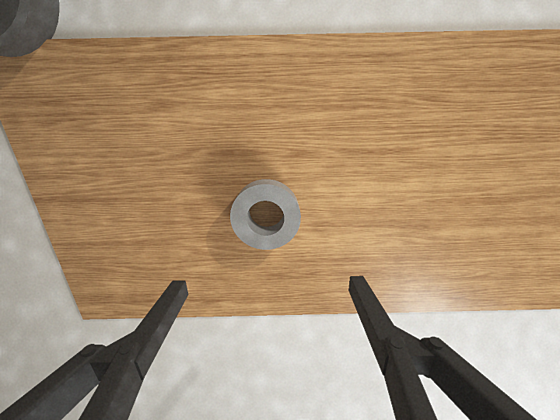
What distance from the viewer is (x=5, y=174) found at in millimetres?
199

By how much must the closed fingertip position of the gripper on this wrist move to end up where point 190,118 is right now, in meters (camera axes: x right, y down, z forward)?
(-0.065, -0.118, 0.050)

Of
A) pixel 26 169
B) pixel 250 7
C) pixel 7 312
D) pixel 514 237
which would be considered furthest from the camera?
pixel 7 312

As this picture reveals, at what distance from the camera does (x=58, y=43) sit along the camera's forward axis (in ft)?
0.538

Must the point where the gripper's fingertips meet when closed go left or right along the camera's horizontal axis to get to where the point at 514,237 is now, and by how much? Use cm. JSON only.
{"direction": "right", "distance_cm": 23.7}

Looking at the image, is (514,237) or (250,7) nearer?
(250,7)

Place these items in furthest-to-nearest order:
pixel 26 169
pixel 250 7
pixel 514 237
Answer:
1. pixel 514 237
2. pixel 26 169
3. pixel 250 7

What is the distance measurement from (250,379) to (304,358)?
0.078 m

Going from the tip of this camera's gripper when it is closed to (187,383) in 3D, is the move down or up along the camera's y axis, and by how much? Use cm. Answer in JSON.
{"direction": "down", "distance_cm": 18.1}

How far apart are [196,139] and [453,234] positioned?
25.4cm

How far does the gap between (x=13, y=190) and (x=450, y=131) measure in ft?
1.262

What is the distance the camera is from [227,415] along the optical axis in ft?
1.045

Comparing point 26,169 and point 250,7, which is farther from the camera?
point 26,169

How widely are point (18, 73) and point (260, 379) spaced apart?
1.267 ft

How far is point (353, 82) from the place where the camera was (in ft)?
0.573

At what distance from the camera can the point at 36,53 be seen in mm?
166

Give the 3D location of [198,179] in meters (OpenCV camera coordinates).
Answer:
(-0.072, -0.027, 0.199)

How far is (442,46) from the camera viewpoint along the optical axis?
16.7 centimetres

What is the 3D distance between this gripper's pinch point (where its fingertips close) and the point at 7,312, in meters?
0.327

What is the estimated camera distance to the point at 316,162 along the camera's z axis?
0.195m

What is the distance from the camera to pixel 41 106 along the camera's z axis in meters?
0.178

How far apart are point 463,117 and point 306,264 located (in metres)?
0.184

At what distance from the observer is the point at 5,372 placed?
0.285 metres

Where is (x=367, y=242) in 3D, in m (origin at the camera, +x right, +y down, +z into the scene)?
(0.086, 0.032, 0.222)

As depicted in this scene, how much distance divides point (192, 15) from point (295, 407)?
1.465 feet

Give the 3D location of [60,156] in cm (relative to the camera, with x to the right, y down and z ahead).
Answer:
(-18.6, -4.5, 19.2)
